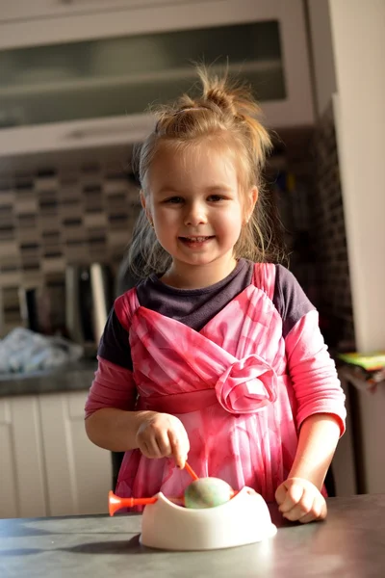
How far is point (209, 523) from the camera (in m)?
0.707
